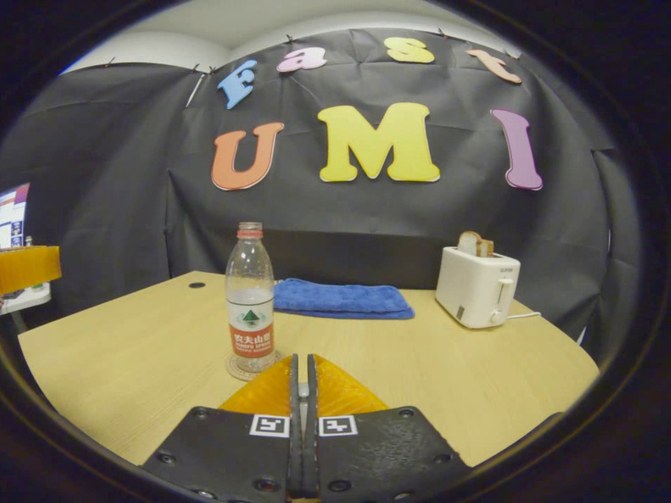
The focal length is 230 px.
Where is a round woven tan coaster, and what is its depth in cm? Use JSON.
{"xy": [233, 369], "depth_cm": 27.6}
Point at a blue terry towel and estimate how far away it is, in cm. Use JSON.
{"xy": [329, 301], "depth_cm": 52.2}
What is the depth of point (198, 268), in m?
0.877
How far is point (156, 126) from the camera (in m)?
0.751
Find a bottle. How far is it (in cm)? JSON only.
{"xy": [249, 267], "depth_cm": 25.0}
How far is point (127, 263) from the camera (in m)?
0.767
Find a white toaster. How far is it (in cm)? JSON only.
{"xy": [479, 278], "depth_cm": 33.7}
